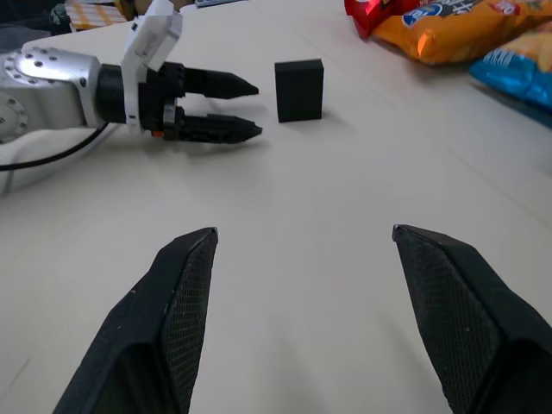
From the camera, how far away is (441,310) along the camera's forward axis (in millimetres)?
75

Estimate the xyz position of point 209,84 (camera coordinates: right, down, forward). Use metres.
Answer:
(-0.060, -0.117, 0.327)

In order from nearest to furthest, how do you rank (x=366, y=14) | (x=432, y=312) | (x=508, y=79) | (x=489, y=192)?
(x=432, y=312)
(x=489, y=192)
(x=508, y=79)
(x=366, y=14)

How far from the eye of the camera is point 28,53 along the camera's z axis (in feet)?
0.877

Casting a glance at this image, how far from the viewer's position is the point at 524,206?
0.227 m

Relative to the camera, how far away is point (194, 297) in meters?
0.077

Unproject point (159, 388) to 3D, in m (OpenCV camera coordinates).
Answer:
(-0.021, 0.033, 0.062)

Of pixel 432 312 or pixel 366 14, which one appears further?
pixel 366 14

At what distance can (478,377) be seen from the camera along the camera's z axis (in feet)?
0.206

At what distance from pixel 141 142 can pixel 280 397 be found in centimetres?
25.1

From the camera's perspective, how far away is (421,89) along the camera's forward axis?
1.110 feet

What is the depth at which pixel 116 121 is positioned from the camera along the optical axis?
29.2 cm

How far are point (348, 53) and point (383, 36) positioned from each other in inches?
1.95

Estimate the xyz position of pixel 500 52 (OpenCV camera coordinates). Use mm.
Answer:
(220, -149, 323)

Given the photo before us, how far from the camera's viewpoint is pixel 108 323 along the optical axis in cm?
6.1

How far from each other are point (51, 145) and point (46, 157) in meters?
0.018

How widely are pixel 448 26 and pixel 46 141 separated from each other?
1.374ft

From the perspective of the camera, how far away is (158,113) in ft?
0.929

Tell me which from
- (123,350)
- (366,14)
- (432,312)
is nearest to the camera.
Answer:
(123,350)

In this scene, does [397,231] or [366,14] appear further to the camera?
[366,14]

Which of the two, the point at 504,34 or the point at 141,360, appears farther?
the point at 504,34

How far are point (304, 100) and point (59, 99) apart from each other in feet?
0.677

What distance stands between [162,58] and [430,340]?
0.854 feet
